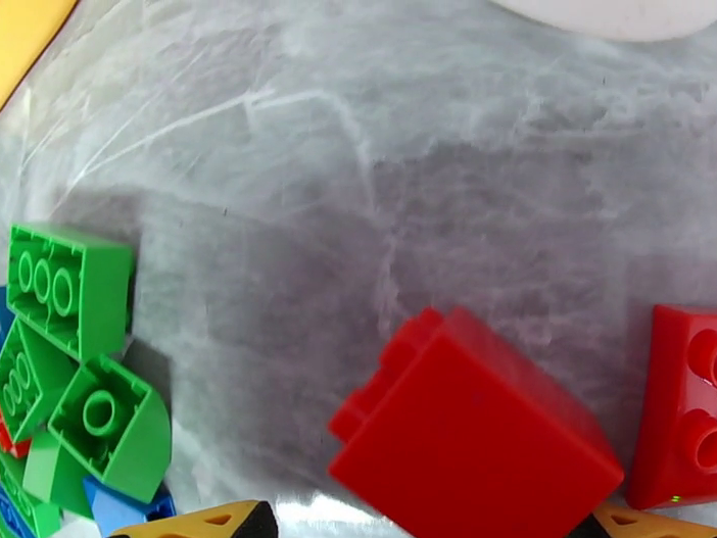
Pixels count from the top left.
Moving the red lego at pixel (469, 449) horizontally to reach the blue lego at pixel (114, 511): right or left?
left
Depth from the camera, the red lego at pixel (469, 449) as reference: is the blue lego at pixel (114, 511) closer or farther?
farther
